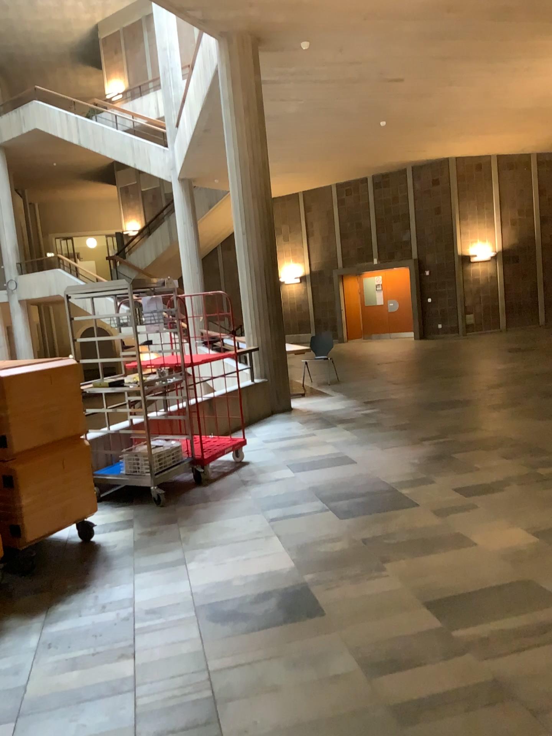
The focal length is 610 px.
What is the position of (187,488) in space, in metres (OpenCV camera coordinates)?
(-0.73, 0.99, 4.95)

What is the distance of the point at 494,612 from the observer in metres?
2.80

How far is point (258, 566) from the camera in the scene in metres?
3.52

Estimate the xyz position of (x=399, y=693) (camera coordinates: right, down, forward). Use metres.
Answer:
(0.46, 1.23, 2.31)

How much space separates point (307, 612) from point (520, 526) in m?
1.55

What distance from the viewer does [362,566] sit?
11.1ft

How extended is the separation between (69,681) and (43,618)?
65 cm

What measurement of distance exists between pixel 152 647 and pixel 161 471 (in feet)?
7.48

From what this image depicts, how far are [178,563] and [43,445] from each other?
1.11 m

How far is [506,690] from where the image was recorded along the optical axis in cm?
228

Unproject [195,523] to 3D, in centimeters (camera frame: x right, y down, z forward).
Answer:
(-57, 110, 428)

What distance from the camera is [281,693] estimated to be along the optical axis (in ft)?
7.79

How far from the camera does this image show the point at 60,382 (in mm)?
3912

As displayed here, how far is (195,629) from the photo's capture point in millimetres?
2887

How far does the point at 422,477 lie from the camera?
188 inches

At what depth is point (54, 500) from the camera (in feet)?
12.7
